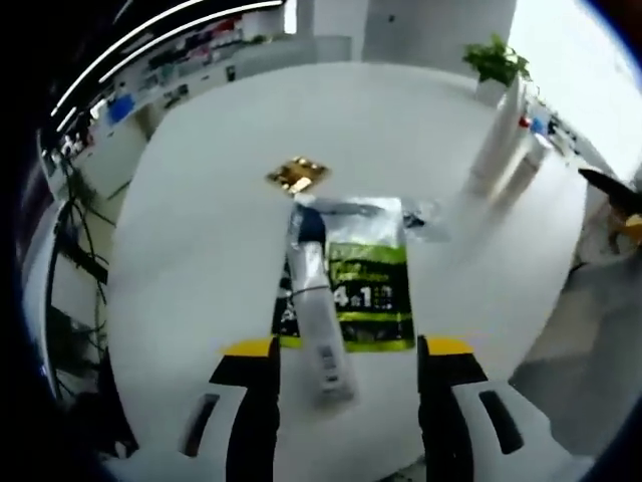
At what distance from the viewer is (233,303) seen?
0.170 metres

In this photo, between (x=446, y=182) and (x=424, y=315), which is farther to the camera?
(x=446, y=182)

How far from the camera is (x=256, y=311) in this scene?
0.551 ft

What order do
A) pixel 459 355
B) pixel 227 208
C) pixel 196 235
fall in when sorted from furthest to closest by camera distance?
pixel 227 208
pixel 196 235
pixel 459 355

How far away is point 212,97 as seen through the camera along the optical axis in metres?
0.509

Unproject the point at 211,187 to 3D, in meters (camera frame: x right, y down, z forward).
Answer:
(-0.182, -0.083, 0.249)

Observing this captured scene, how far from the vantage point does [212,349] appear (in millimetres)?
146

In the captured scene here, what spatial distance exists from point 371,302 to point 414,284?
0.148 feet

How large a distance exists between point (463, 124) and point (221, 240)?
56.0 cm

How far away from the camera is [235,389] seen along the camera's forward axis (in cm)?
6.1

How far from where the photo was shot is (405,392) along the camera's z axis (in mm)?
136

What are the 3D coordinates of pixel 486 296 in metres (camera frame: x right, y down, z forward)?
(0.147, 0.051, 0.178)

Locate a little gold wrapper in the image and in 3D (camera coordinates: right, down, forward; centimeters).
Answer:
(297, 176), at (-5.7, -9.0, 25.7)

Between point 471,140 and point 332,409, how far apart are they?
508mm

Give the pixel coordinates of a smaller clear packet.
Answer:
[425,216]

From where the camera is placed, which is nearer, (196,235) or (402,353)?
(402,353)

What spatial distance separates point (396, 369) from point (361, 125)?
1.220ft

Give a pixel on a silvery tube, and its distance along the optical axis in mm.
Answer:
[319, 305], 143 mm

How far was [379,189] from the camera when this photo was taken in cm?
24.8

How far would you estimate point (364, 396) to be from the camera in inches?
5.31
